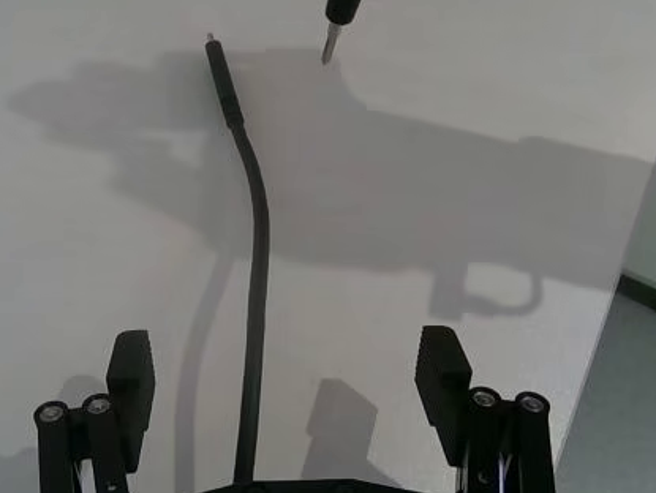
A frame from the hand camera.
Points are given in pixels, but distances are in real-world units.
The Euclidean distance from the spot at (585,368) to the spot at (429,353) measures 8cm.
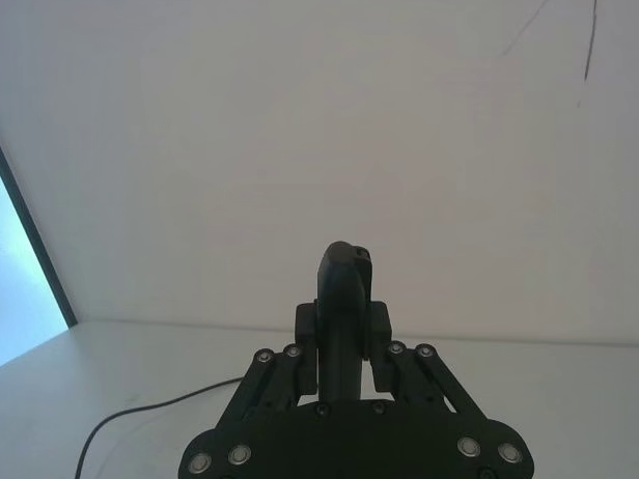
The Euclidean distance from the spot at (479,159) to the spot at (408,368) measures 40cm.
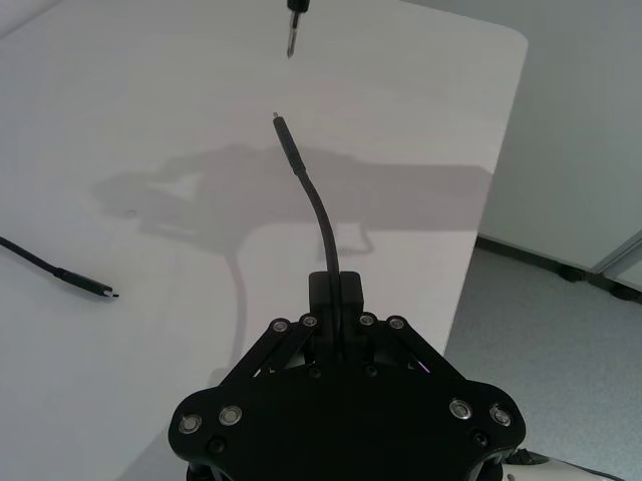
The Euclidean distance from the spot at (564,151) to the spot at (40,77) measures 102cm.
